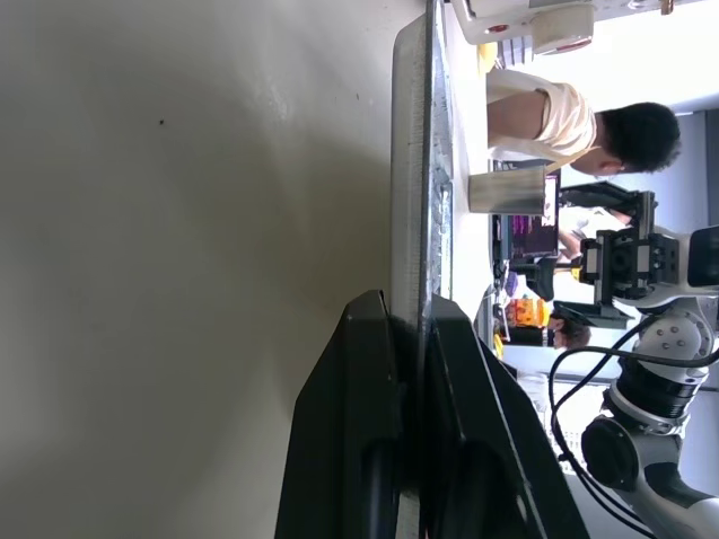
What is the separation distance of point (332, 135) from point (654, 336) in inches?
14.76

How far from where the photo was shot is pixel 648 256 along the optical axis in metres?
0.33

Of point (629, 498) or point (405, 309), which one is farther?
point (629, 498)

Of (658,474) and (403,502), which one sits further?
(658,474)

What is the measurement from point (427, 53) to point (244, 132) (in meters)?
0.04

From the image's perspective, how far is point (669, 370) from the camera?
15.16 inches

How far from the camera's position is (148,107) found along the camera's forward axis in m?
0.08

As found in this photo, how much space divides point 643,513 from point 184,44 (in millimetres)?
499

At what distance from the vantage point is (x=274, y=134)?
4.40 inches

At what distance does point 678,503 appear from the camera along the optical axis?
14.84 inches

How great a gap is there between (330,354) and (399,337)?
0.038 feet

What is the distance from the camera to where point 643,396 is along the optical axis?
400mm

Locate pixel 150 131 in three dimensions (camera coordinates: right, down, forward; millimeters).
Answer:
(-38, -25, 80)

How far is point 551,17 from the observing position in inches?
11.88

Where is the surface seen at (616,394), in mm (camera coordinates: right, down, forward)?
(247, 120, 423)

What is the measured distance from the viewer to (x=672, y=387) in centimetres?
38.6

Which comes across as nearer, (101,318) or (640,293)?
(101,318)

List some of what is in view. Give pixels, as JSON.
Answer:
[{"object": "person", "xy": [586, 122]}]
